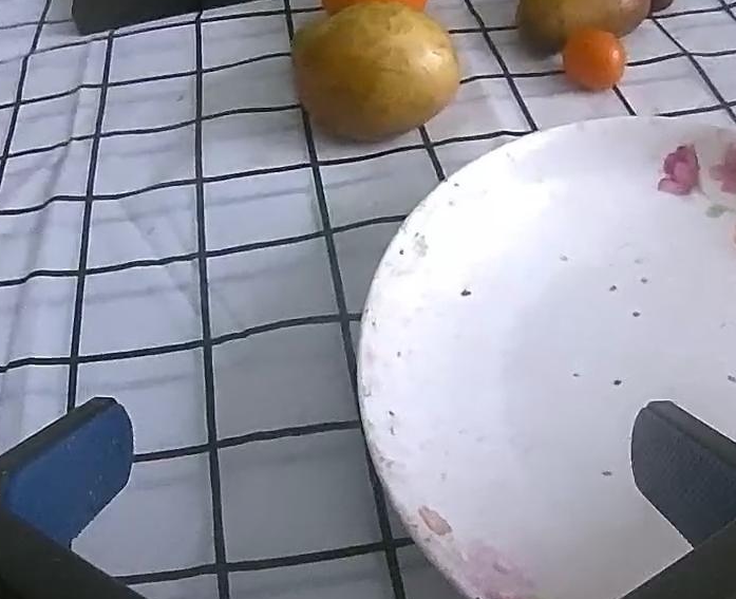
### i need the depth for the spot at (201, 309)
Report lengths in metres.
0.26 metres

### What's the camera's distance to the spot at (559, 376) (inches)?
9 inches

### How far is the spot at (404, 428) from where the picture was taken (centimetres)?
21 centimetres

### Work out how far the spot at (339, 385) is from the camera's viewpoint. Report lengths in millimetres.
242 millimetres

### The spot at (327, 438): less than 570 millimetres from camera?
yes

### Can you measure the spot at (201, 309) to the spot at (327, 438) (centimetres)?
7 centimetres

